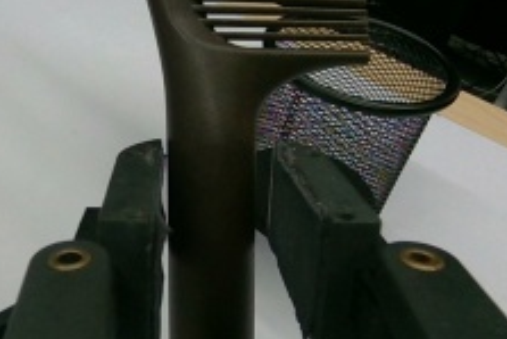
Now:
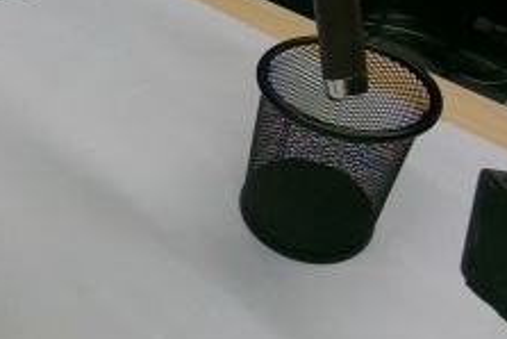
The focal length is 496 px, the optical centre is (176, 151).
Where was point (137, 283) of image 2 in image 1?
hidden
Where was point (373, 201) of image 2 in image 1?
[380, 189]
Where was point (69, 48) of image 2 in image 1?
[52, 28]
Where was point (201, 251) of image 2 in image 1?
hidden
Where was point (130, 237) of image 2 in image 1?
hidden
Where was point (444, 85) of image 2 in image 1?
hidden
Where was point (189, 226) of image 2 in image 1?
hidden
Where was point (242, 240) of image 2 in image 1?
hidden
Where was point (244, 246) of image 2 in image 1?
hidden
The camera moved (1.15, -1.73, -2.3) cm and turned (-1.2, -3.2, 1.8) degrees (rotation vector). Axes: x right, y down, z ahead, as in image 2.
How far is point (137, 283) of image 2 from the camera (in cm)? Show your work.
Match in image 1: hidden, so can't triangulate
Depth ≈ 26.7 cm
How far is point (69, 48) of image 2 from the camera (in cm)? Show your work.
Match in image 1: (52, 28)
Lens distortion: small
With the camera's turn undone = (52, 28) rotated by (1.2, 3.2, -1.8) degrees = (77, 22)
Disparity in y = 22 − 48 = -26 px
Pixels from centre = 22 − 151 = -129 px
Depth = (focal length × move down − pixels from centre × move ahead) / disparity = (496 × (-1.73) − (-129) × (-2.3)) / (-26) = (-858.08 − 296.7) / (-26) = -1154.78 / (-26) = 44.4 cm
